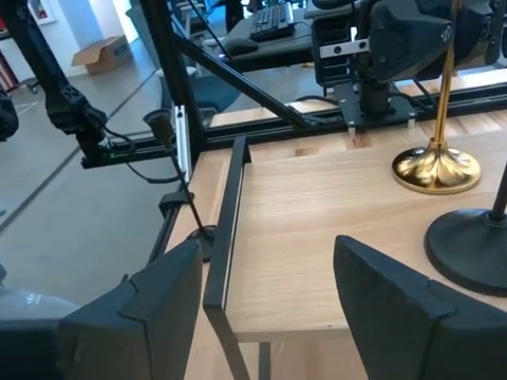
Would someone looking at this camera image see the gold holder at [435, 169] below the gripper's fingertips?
No.

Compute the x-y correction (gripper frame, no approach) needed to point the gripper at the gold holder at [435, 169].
Right 147 mm and down 23 mm.

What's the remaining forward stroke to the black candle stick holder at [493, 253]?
76 mm.

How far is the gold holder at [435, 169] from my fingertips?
224 mm.

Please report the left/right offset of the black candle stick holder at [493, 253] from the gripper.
Right 137 mm.

